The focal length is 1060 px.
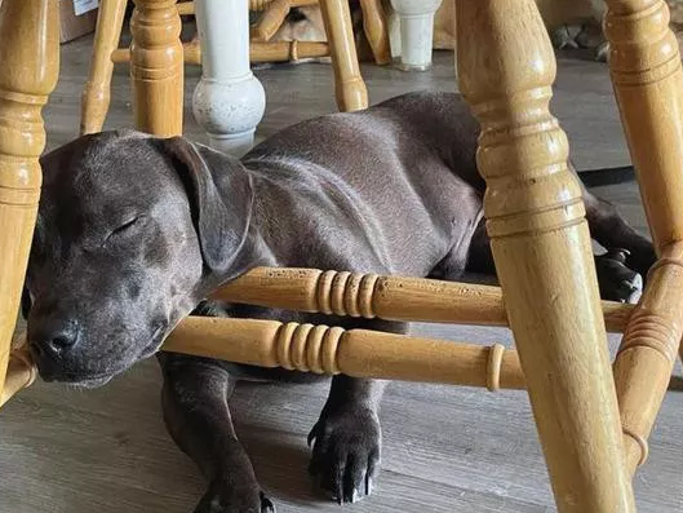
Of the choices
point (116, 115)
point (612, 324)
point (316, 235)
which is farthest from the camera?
point (116, 115)

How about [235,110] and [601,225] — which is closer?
[601,225]

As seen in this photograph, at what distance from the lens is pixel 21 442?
103 cm

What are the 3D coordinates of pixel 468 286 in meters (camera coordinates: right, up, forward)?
(0.11, -0.02, 0.90)

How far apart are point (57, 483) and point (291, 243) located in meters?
0.32

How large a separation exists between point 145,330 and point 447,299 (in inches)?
9.9

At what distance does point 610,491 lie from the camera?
25.5 inches

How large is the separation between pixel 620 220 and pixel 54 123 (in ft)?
3.92

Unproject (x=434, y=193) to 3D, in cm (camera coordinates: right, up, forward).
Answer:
(12, 8, 133)

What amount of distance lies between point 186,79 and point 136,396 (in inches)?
54.3

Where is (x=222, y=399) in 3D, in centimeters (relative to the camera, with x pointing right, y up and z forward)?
(-11, -14, 102)

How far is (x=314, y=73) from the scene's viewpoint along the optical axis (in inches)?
94.5

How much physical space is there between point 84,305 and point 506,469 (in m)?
0.39

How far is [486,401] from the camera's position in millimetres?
1058

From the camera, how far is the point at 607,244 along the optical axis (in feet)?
4.37

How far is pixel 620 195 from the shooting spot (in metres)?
1.53

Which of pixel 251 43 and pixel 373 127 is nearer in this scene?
pixel 373 127

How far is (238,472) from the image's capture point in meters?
0.90

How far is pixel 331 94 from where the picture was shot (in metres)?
2.18

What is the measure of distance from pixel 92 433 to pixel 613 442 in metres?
0.57

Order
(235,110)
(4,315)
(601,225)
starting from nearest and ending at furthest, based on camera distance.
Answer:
(4,315), (601,225), (235,110)

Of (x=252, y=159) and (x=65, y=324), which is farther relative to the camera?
(x=252, y=159)

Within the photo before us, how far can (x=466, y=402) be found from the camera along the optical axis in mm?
1058
